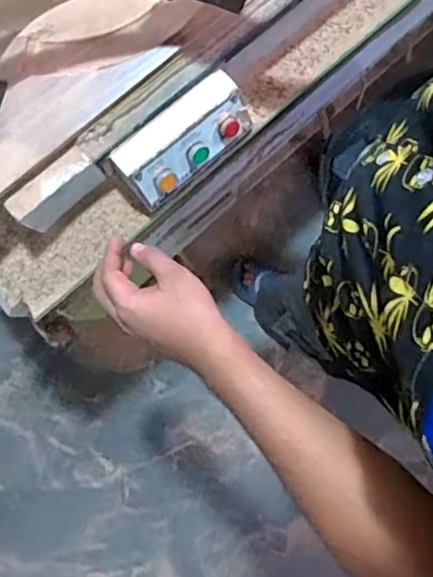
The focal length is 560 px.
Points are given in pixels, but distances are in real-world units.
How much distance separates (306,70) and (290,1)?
134 millimetres

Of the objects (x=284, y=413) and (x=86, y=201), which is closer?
(x=284, y=413)

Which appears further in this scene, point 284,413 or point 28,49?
point 28,49

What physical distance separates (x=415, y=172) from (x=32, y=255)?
55.5 cm

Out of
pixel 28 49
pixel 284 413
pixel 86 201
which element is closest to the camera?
pixel 284 413

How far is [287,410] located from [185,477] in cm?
111.8

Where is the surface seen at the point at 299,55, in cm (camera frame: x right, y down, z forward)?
(12.5, -35.3, 79.4)

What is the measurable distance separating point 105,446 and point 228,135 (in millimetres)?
1065

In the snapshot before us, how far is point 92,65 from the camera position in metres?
0.651

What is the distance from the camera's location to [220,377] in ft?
1.795

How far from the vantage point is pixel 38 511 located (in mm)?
1562

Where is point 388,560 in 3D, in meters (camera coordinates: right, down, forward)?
(0.117, 0.175, 0.462)

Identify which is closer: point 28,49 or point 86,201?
point 28,49

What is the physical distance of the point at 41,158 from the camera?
64.4 cm

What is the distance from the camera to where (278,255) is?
1.566 metres

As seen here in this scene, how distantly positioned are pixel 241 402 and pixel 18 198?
1.158 feet

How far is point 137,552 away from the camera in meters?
1.552

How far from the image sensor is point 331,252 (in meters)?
0.543

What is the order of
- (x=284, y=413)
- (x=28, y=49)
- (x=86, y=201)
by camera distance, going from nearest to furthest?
(x=284, y=413), (x=28, y=49), (x=86, y=201)

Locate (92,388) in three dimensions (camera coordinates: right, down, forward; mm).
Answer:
(-327, 231, 1560)

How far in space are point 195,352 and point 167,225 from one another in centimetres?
50.5

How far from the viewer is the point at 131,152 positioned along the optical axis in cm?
67.5

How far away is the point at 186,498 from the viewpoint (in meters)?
1.576
